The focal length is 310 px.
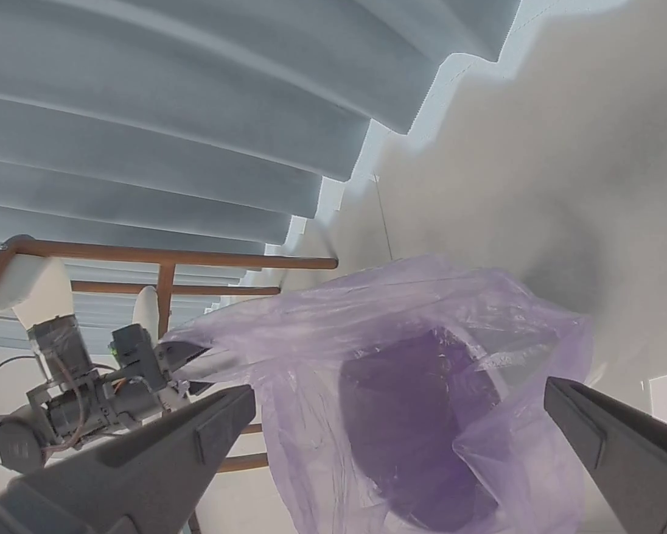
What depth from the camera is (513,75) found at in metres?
0.392

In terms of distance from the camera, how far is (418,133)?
57.0cm

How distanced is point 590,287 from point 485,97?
0.349 m

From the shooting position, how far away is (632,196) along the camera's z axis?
26.4 centimetres

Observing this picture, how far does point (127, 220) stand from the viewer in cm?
75.7

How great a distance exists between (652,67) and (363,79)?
1.408ft

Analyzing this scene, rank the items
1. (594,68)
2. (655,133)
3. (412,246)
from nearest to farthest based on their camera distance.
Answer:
(655,133) → (594,68) → (412,246)

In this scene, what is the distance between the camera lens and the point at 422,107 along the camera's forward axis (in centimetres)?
56.2

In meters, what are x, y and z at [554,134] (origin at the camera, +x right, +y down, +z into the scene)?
(0.305, -0.186, 0.347)

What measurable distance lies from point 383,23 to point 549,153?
0.331 metres

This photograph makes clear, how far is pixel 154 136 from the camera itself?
1.900ft

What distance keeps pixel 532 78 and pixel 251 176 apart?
0.606 m

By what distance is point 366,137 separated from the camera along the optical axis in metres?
0.707

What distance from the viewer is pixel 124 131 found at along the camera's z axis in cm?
54.9

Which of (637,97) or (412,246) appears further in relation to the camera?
(412,246)

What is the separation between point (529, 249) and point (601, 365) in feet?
0.617

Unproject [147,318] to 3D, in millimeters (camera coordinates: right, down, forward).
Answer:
(-334, 94, 540)

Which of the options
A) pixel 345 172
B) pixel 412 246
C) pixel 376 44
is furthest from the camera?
pixel 345 172

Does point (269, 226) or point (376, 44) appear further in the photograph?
point (269, 226)

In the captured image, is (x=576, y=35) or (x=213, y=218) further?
(x=213, y=218)

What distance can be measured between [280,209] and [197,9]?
506 millimetres

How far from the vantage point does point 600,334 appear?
30.0cm

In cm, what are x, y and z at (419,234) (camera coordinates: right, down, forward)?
(15.8, -6.0, 56.6)
